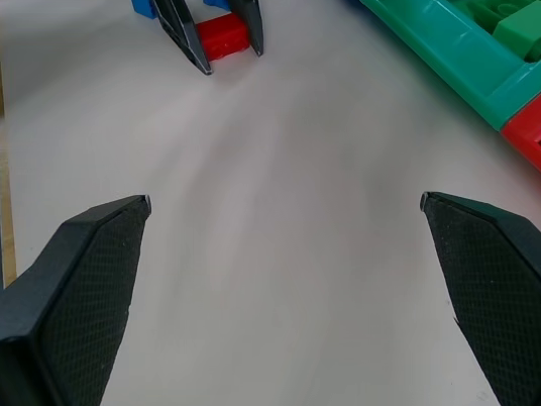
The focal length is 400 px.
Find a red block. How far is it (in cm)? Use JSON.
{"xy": [224, 33], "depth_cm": 24.1}
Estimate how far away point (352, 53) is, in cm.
25.1
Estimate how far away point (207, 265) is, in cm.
16.7
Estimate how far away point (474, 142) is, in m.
0.204
